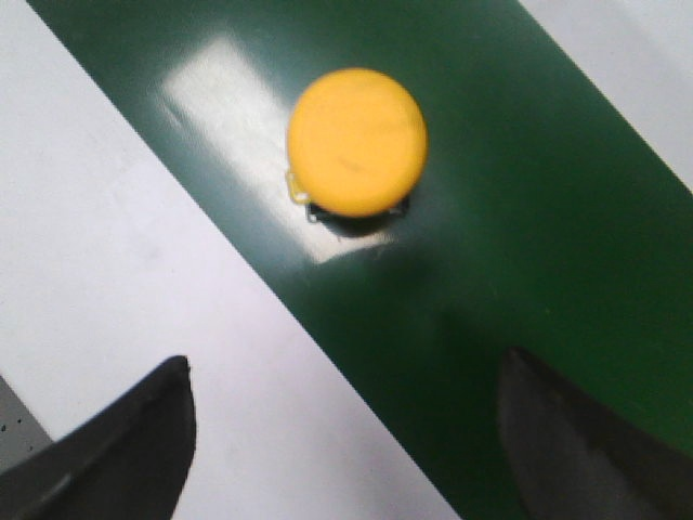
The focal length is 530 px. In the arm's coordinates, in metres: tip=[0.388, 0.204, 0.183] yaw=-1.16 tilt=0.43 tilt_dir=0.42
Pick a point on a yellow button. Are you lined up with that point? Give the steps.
Yellow button: at (357, 143)
Going straight down, the gripper lands at: (355, 345)
Error right in the image ≈ 0.002 m
Error up in the image ≈ 0.061 m
Image right, in the arm's axes = (cos(yaw), sin(yaw)) = (cos(-1.16), sin(-1.16)) = (0.399, -0.917)
Image up, in the arm's axes = (-sin(yaw), cos(yaw)) = (0.917, 0.399)
Move = error right × image right + error up × image up = 0.002 × (0.399, -0.917) + 0.061 × (0.917, 0.399) = (0.057, 0.023) m
New position = tip + move = (0.388, 0.204) + (0.057, 0.023) = (0.445, 0.227) m
Length of the move = √(0.057² + 0.023²) = 0.061 m
Lined up (within 0.02 m)? 0.061 ≥ 0.02, so no
